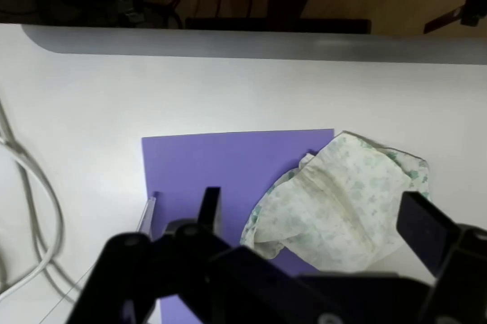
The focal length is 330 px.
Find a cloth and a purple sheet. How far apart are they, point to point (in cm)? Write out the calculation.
Cloth: at (325, 214), depth ~ 41.2 cm
Purple sheet: at (235, 161), depth ~ 44.9 cm
Offset across the image ~ 13.2 cm
Depth offset = 44.9 - 41.2 = 3.7 cm
Total distance = sqrt(offset across the image**2 + depth offset**2) = sqrt(13.2**2 + 3.7**2) = 13.7 cm
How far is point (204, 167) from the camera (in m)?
0.452
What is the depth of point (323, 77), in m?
0.428
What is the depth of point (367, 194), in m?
0.436
